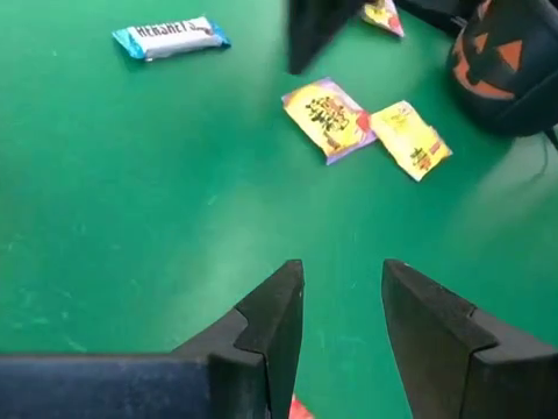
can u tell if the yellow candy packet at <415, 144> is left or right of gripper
For the yellow candy packet at <415, 144>, it's right.
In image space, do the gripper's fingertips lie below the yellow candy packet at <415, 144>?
Yes.
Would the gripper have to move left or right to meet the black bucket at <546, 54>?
It's right for the black bucket.
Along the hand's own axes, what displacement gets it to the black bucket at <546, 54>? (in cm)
It's 20.1 cm to the right, 7.5 cm up and 27.2 cm forward in the gripper's frame.
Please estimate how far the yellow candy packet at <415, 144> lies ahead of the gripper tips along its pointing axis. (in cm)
Something like 27.8 cm.
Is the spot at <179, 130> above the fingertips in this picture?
Yes.
